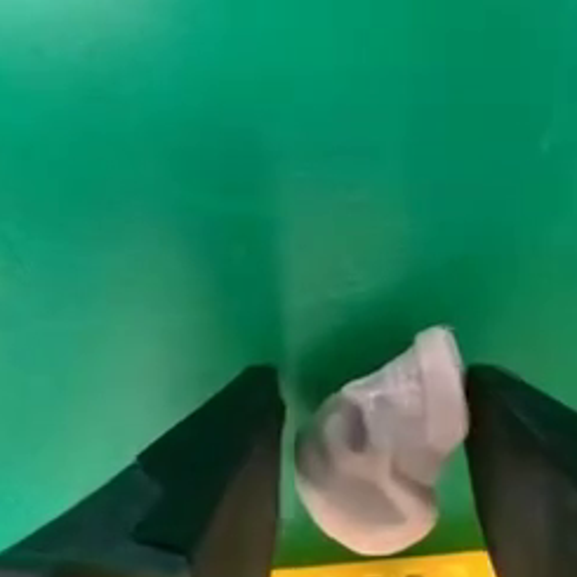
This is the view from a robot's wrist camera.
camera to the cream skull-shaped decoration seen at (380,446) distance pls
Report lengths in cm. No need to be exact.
10 centimetres

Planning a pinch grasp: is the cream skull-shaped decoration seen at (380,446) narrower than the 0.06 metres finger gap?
yes

